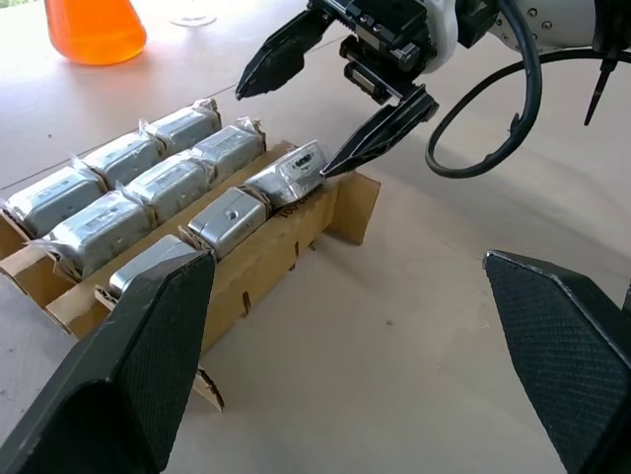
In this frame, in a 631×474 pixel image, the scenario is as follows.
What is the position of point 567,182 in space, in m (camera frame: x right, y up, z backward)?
(0.207, 0.046, -0.316)

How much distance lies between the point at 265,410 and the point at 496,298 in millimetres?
123

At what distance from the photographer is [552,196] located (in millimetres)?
303

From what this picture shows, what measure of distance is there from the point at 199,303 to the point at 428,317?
0.16 metres

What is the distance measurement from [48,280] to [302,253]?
0.446 feet

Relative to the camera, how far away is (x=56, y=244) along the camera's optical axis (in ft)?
0.59

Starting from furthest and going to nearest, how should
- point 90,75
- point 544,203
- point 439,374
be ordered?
point 90,75, point 544,203, point 439,374

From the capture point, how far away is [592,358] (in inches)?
2.48

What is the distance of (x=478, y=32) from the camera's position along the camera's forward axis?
22.2cm

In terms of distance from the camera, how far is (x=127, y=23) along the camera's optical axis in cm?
40.0

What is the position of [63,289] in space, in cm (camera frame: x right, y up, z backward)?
(-12.8, -2.7, -19.6)

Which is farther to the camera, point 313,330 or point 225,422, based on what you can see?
point 313,330

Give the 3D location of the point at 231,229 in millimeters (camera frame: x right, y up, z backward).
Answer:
(-43, 4, -197)

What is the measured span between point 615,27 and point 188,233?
25.0cm

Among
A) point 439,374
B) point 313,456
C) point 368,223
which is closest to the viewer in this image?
point 313,456

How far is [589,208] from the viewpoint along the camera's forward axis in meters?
0.29

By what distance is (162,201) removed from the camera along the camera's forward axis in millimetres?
210

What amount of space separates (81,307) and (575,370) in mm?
184

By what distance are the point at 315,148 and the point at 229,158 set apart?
55mm

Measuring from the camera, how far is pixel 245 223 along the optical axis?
0.671 feet

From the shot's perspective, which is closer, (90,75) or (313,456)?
(313,456)

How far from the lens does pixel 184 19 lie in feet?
1.66

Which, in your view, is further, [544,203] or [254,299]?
[544,203]
